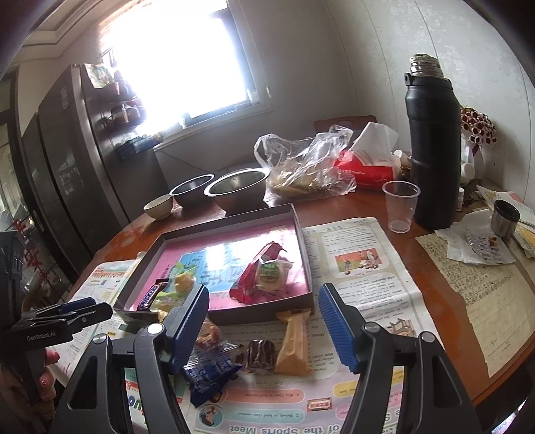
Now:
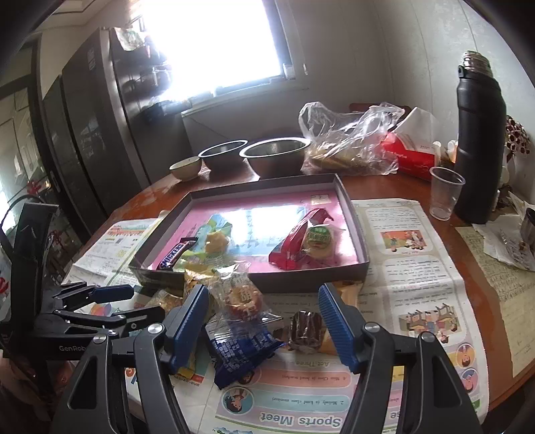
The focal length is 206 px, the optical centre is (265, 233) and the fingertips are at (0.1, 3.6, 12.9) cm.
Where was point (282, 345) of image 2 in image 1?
[241, 369]
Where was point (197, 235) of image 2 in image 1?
[169, 276]
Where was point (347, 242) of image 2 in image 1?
[300, 272]
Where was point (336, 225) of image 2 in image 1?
[288, 258]
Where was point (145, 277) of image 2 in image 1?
[128, 317]
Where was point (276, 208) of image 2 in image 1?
[238, 243]
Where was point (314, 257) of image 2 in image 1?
[266, 291]
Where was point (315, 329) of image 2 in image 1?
[266, 355]
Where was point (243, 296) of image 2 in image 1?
[202, 331]
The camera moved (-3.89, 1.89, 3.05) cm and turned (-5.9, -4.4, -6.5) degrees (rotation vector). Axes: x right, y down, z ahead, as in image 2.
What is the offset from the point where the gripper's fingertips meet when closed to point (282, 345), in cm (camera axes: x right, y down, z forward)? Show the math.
In image 1: (241, 369)
Lens distortion: too large to triangulate
Estimated depth ≈ 16.0 cm
Right of the camera ≈ 1.5 cm
Down from the camera ≈ 9.8 cm
Offset = (right, down, depth) − fingertips = (1.5, 9.8, 16.0) − (0.1, 3.6, 12.9) = (1.4, 6.2, 3.1) cm
Is that point where the fingertips would close? no
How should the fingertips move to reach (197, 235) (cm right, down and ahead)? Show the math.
In image 1: (169, 276)
Lens distortion: too large to triangulate
Estimated depth ≈ 32.4 cm
Right of the camera ≈ -11.2 cm
Down from the camera ≈ 0.4 cm
Offset = (right, down, depth) − fingertips = (-11.2, 0.4, 32.4) − (0.1, 3.6, 12.9) = (-11.3, -3.2, 19.5) cm
Is that point where the fingertips would close? no
